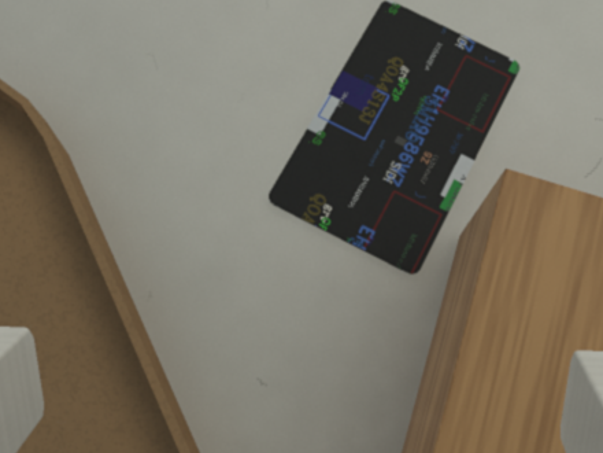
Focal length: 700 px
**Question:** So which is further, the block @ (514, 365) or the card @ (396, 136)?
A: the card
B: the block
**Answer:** A

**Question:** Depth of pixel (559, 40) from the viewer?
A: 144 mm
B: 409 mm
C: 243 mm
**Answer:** C

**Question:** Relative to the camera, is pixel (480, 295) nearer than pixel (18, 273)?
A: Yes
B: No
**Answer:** A

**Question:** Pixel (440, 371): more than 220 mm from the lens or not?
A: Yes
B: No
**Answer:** B

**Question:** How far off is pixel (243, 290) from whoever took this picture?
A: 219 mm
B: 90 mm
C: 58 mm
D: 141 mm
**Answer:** A

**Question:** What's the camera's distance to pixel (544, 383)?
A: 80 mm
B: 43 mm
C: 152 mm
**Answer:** C

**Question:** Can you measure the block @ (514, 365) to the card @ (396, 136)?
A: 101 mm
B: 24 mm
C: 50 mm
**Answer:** A

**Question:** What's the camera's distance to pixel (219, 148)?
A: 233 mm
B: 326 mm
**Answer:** A

